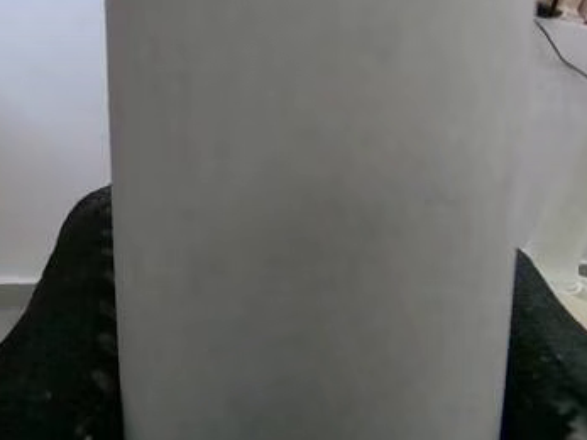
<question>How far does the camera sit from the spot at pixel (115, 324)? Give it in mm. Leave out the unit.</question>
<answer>64</answer>
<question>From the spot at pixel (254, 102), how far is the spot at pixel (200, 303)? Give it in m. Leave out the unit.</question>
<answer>0.017</answer>
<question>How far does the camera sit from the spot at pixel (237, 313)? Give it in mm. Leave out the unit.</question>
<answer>55</answer>
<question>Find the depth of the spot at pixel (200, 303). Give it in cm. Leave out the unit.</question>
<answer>5.5</answer>
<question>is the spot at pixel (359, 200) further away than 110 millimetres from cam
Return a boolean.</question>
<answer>False</answer>
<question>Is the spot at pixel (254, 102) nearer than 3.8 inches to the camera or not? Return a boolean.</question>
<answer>True</answer>
